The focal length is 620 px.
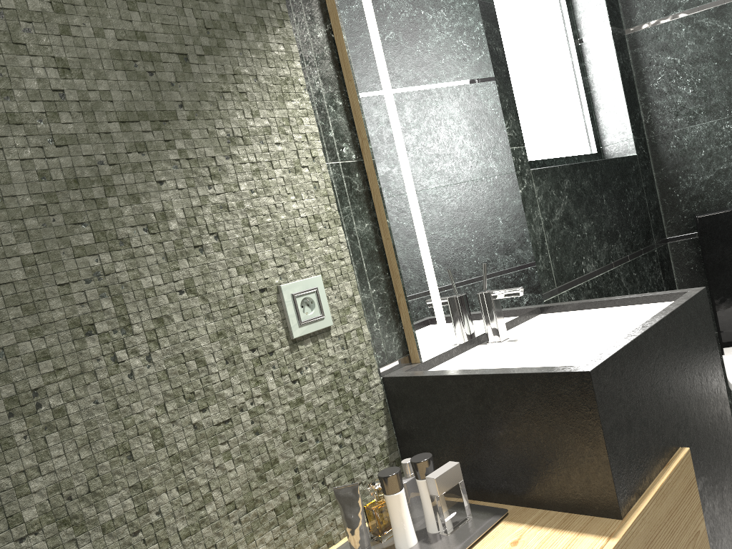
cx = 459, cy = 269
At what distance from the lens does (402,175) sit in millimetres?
1761

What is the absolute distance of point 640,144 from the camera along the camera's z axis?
3.26 m

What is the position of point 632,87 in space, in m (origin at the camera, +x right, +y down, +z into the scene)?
(0.90, -0.95, 3.27)

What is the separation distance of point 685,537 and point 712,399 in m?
0.46

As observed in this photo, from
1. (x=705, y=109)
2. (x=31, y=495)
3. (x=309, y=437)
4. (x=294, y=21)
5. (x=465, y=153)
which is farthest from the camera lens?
(x=705, y=109)

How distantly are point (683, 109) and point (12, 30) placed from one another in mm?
2936

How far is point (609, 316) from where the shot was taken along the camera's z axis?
2.05m

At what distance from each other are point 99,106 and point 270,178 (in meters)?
0.38

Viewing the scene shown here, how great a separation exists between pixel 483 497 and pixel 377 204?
0.81m

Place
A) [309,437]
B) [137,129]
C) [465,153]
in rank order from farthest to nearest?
[465,153], [309,437], [137,129]

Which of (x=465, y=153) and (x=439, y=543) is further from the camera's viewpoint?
(x=465, y=153)

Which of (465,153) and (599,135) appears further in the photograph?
(599,135)

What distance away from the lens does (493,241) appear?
206cm

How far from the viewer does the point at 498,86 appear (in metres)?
2.29

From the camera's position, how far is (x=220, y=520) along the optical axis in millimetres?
1272

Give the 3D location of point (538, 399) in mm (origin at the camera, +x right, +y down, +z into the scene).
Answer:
(172, 285, 1366)

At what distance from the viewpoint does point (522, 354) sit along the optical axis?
189 centimetres

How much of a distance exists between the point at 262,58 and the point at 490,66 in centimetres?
91

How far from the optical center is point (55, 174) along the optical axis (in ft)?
3.68

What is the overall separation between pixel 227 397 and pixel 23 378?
38 centimetres

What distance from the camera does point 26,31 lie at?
3.67ft

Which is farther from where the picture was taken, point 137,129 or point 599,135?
point 599,135

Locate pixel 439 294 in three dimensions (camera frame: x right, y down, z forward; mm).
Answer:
(-59, 73, 1815)
